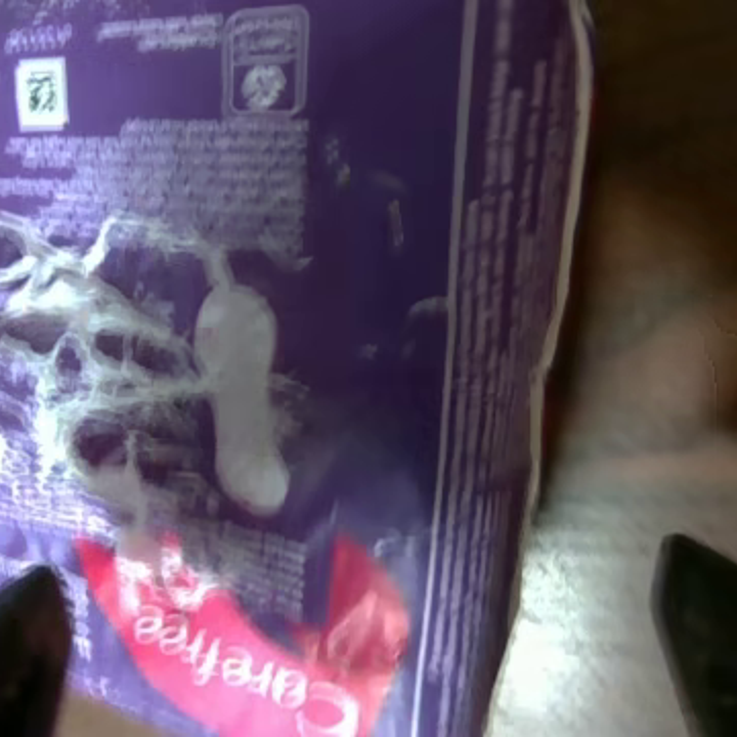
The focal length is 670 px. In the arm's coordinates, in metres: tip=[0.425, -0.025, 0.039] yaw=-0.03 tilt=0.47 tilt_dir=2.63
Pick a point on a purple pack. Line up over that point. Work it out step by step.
Purple pack: pixel (207, 207)
Going straight down, the gripper lands at: (342, 609)
Gap right in the image ~ -0.015 m
Gap up in the image ~ 0.056 m
Image right, in the arm's axes = (cos(yaw), sin(yaw)) = (cos(-0.03), sin(-0.03)) = (1.000, -0.030)
Image up, in the arm's axes = (-sin(yaw), cos(yaw)) = (0.030, 1.000)
Move = gap right * image right + gap up * image up = -0.015 * (1.000, -0.030) + 0.056 * (0.030, 1.000) = (-0.013, 0.056) m
New position = tip + move = (0.425, -0.025) + (-0.013, 0.056) = (0.412, 0.031) m
Length of the move = sqrt((-0.013)**2 + 0.056**2) = 0.057 m
Lined up before moving (within 0.02 m)? 0.057 >= 0.02, so no
